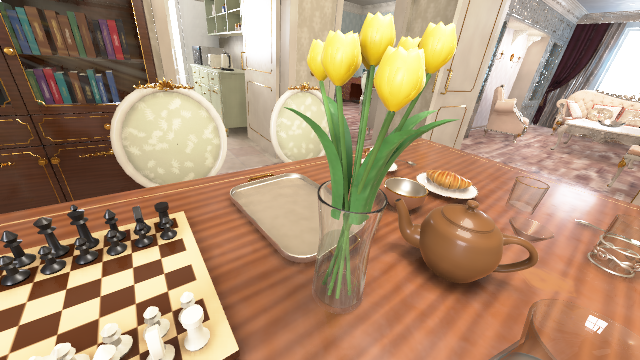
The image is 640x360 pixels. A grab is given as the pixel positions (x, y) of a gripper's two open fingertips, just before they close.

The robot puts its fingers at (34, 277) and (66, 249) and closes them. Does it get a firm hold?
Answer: No

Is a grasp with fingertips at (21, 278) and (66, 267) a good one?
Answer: No

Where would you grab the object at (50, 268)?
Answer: [[33, 269], [68, 255]]

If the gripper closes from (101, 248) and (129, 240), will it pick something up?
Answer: Yes

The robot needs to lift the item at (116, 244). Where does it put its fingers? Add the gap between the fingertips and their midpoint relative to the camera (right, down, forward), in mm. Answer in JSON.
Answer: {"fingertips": [[99, 246], [130, 245]], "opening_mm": 48, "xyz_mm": [-359, 115, 428]}

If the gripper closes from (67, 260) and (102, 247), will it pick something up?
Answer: Yes

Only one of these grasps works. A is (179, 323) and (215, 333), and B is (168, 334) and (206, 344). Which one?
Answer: A

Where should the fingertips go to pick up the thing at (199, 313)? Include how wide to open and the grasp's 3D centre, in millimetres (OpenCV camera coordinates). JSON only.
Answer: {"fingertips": [[174, 340], [214, 321]], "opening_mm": 45, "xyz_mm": [-155, 187, 304]}

